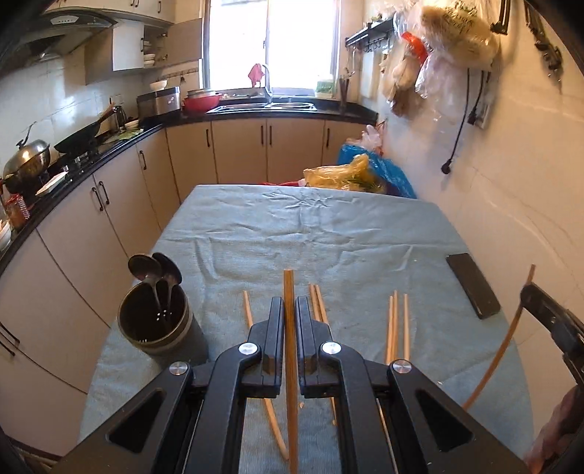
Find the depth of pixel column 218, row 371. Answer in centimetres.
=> Around 6.3 cm
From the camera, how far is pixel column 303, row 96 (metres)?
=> Around 1.662 m
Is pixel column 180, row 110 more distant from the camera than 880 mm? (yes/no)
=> Yes
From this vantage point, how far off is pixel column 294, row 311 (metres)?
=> Around 0.108 m
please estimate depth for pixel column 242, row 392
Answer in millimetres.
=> Around 63 mm
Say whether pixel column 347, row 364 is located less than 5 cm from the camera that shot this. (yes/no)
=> No
